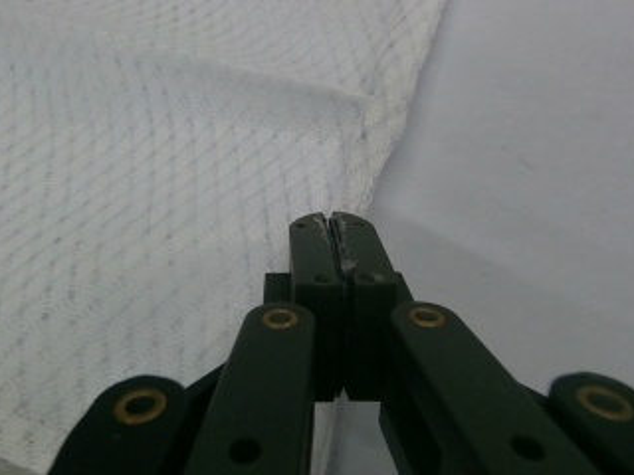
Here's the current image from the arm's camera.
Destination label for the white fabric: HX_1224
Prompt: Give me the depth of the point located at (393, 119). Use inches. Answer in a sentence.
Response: The photo places the point located at (393, 119) at a depth of 5.1 inches.

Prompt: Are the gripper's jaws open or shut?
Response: The gripper's jaws are shut, with their tips together.

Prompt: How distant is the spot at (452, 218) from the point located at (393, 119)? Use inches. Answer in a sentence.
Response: The segment joining the point located at (393, 119) and the spot at (452, 218) has a length of 1.4 inches.

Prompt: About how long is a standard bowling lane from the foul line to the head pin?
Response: About 18 metres (60 feet)

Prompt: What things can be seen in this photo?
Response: A dark gripper, textured white fabric, a plain pale surface

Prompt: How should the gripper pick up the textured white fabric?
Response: Pinch its edge gently and lift slowly

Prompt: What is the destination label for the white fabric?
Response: HX_1224

